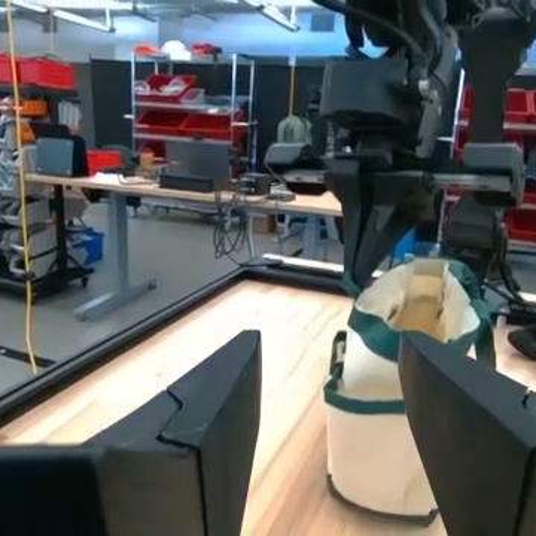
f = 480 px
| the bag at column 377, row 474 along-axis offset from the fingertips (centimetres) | 14.3 |
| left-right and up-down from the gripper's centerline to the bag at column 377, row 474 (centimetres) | 4.4 right, 16.6 down |
